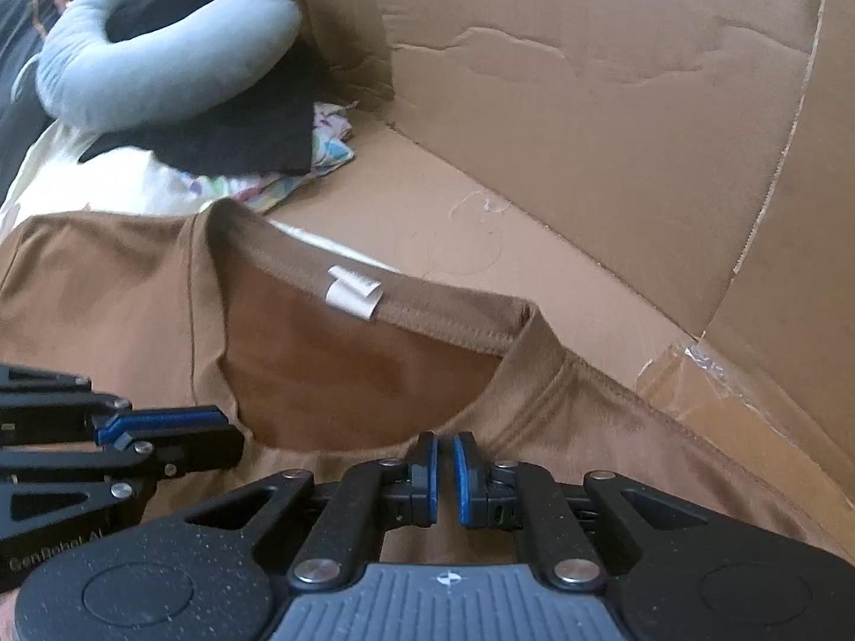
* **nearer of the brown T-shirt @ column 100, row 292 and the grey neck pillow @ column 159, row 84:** the brown T-shirt
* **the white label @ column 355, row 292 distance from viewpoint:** 8 inches
